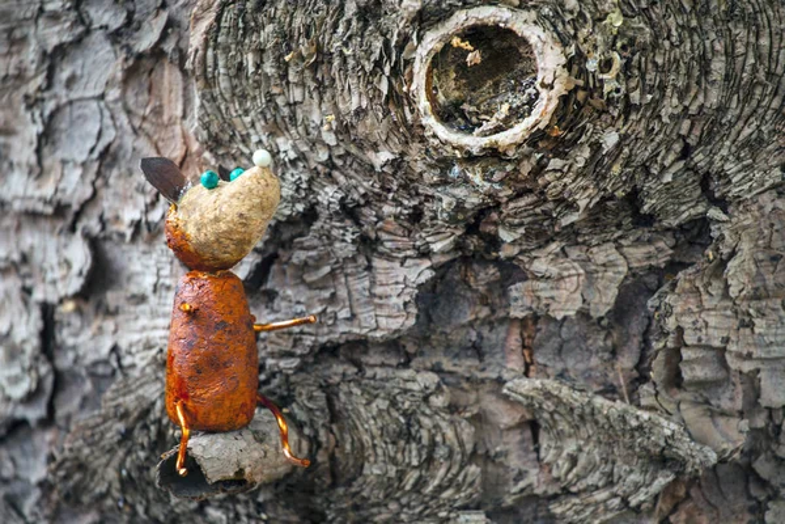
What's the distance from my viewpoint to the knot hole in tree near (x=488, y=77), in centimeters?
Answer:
27.0 cm
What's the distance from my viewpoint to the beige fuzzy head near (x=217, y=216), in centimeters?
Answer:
26.6 cm
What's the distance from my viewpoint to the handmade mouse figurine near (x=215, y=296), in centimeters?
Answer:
27.3 cm
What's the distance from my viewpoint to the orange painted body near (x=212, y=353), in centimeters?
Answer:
27.1 cm
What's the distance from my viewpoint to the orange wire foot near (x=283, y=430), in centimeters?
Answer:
28.3 cm
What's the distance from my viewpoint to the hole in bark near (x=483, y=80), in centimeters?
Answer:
27.1 cm
